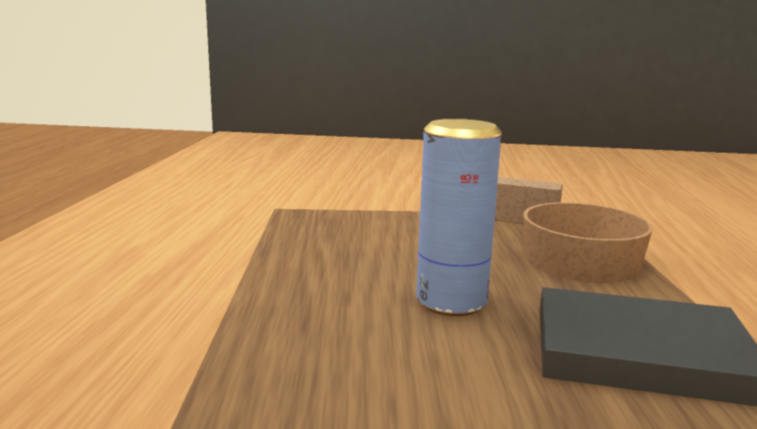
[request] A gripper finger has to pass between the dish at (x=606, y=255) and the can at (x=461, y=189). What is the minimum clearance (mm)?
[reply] 77
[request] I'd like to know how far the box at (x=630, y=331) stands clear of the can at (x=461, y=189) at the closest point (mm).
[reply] 38
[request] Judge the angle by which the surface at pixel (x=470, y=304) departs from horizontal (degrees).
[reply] 90
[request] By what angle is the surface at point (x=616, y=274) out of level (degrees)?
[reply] 83
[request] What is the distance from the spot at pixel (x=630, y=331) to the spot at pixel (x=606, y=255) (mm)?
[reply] 122
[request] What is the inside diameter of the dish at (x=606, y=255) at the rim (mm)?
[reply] 102
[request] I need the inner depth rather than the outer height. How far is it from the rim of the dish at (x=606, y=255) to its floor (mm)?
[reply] 35
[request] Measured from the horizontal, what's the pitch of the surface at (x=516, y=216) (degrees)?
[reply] 90
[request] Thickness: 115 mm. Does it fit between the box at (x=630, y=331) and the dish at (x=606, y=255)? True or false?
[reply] False.
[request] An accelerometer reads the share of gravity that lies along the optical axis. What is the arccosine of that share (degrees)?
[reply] 73
